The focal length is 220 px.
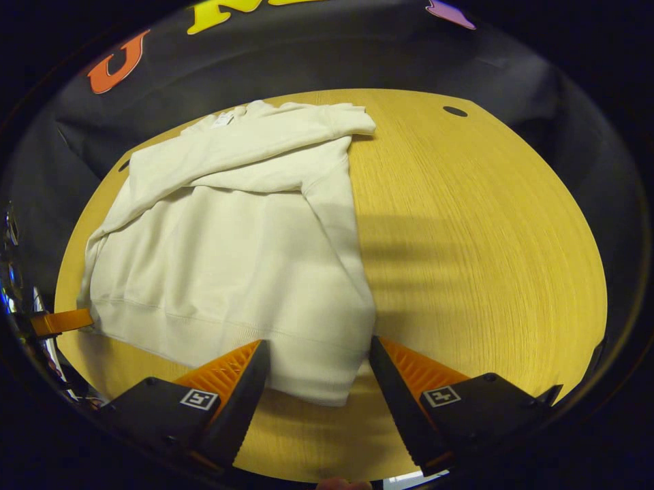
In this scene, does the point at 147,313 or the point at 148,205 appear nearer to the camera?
the point at 147,313

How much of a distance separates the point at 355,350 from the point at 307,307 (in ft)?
0.160

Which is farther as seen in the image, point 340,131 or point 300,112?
point 300,112

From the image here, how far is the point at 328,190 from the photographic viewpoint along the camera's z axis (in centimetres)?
20.6

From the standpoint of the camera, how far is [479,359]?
0.120m

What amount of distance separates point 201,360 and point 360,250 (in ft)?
0.558

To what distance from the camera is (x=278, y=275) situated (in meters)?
0.161

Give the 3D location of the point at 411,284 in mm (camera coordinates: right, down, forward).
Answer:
(68, 35, 161)

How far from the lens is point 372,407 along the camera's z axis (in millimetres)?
112

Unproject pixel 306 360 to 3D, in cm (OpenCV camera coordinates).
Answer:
(-1.3, 8.9, 12.9)

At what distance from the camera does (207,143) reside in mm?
287

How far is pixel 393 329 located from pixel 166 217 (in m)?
0.274

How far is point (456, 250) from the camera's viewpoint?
17.1 cm

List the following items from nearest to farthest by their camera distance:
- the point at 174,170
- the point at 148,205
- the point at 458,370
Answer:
the point at 458,370 < the point at 148,205 < the point at 174,170

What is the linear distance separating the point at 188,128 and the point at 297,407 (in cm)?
56.9

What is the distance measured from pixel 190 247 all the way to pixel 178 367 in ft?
0.429

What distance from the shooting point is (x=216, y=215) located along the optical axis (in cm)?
20.4

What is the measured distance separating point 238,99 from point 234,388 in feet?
2.104

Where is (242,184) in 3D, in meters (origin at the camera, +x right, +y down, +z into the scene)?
(-0.093, -0.077, 0.220)

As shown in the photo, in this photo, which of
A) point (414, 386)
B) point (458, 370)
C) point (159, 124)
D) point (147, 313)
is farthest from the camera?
point (159, 124)

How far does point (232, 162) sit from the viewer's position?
0.773ft

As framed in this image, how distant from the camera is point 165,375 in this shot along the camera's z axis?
0.407 ft
